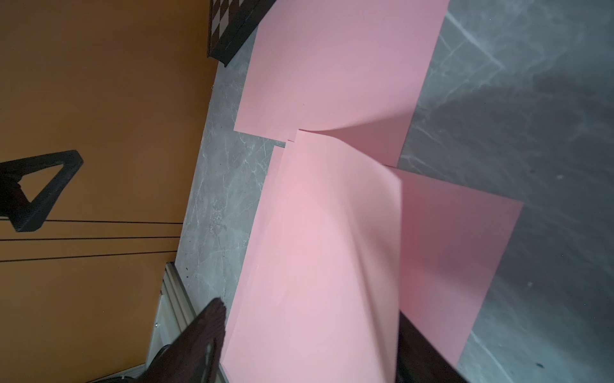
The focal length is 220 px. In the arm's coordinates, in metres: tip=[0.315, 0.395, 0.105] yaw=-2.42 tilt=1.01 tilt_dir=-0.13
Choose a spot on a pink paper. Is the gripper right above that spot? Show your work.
Pink paper: pixel (340, 61)
Where the gripper would land: (392, 282)
Error right in the picture ≈ -0.035 m
Error up in the picture ≈ 0.196 m
Picture right, in the arm's axes = (cos(yaw), sin(yaw)) = (cos(-2.42), sin(-2.42)) = (-0.751, -0.661)
Picture up, in the arm's axes = (-sin(yaw), cos(yaw)) = (0.661, -0.751)
Move = error right · picture right + error up · picture up = -0.035 · (-0.751, -0.661) + 0.196 · (0.661, -0.751) = (0.156, -0.124) m
Target = tip + move = (0.315, 0.395) + (0.156, -0.124) = (0.471, 0.271) m
Distance to move = √(0.156² + (-0.124)²) = 0.199 m
Lined up (within 0.02 m)? 0.199 ≥ 0.02, so no
